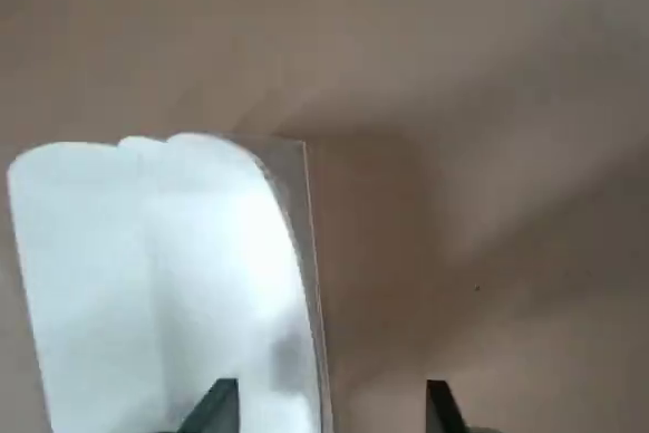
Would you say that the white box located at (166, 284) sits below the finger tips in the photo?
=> No.
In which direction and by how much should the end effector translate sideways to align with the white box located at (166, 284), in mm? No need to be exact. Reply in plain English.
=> The left-right offset of the white box with respect to the end effector is 63 mm to the left.
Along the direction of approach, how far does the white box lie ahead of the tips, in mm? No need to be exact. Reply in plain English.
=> Looking down the gripper's axis, the fingertips are behind the white box by 9 mm.
